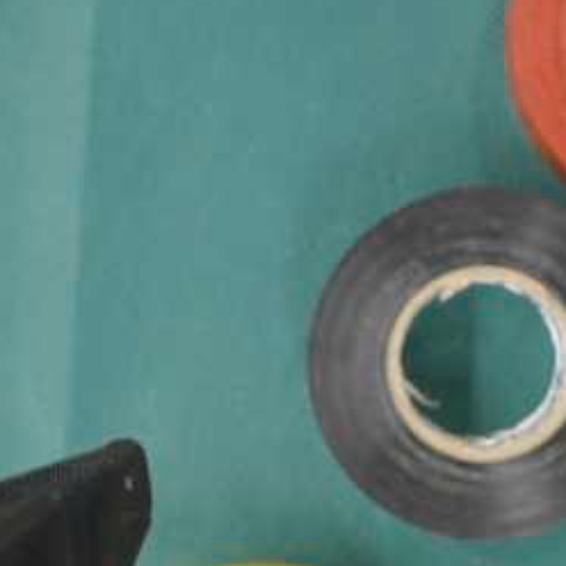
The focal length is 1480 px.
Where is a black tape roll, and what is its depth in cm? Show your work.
Pixel: (455, 240)
Opposite edges: (486, 188), (486, 537)
Size in the image = 537 - 188 = 349 px
Physical size ~ 6.4 cm
Distance from the camera = focal length * physical size / size in the image = 1480 * 6.4 / 349 = 27.1 cm
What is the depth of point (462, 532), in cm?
27.5
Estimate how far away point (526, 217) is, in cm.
26.8
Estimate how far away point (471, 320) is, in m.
0.287
